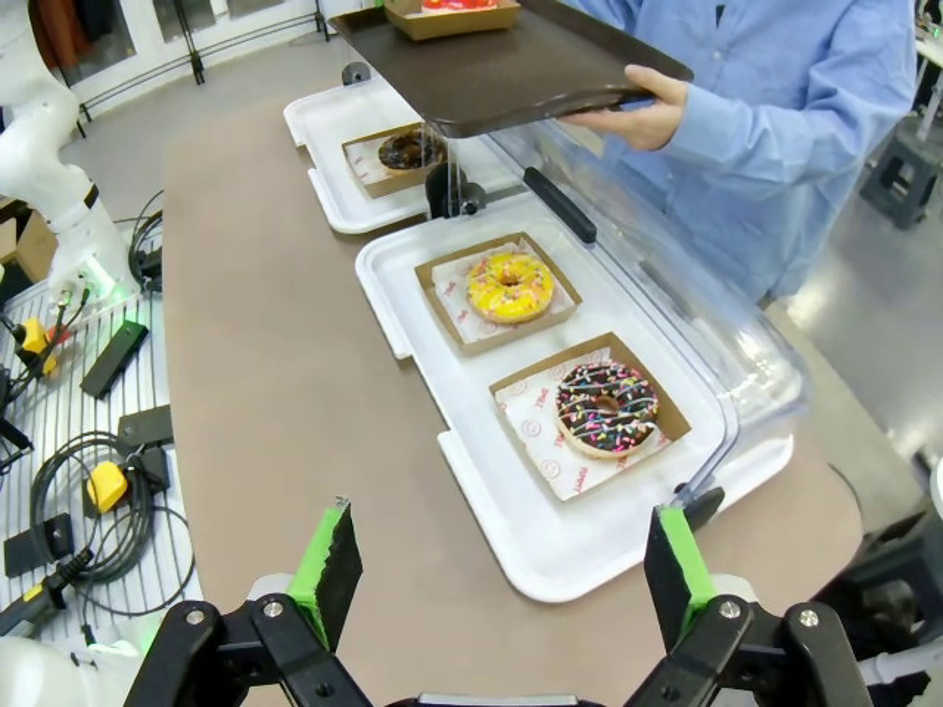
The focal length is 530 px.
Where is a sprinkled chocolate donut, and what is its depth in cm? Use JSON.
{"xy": [607, 404], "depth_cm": 45.9}
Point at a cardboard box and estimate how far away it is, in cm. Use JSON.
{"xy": [548, 320], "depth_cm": 54.3}
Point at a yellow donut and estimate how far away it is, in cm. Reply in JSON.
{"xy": [509, 286], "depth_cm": 55.9}
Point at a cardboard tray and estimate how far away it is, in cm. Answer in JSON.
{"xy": [398, 180], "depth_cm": 69.3}
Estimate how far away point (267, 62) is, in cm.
300.3
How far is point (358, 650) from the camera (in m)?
0.38
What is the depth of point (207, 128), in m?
0.91
